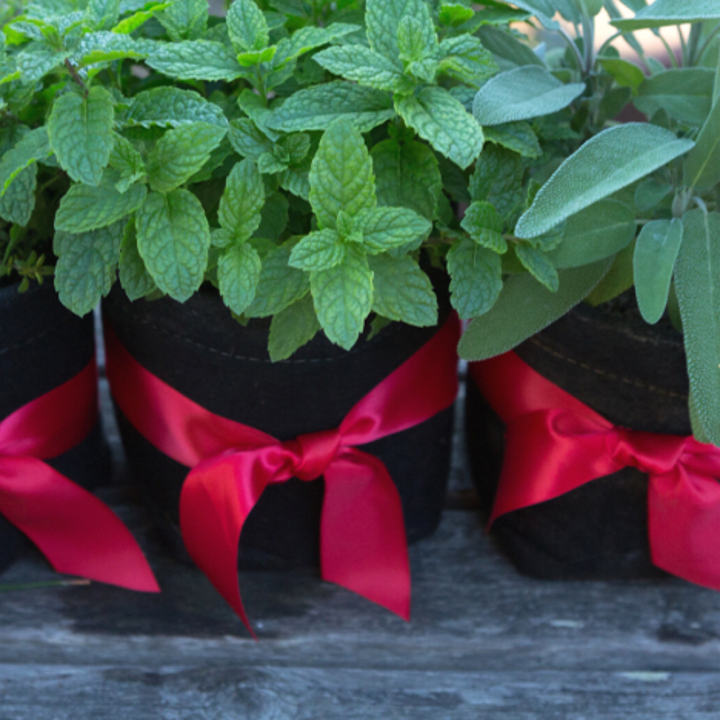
### Before I go further, how long is the ribbon tail at (222, 517)?
2.9 inches.

### please estimate depth for the ribbon tail at (222, 517)
22.7 inches.

### Tell me the distance between the herb plant in pot at (263, 223) and the ribbon tail at (222, 517).
5.0 inches.

### Find the distance between the black fabric pot at (279, 413) and the camera.
22.5 inches.

### Give the true size of the black fabric pot at (279, 413) along its longest axis.
6.1 inches.

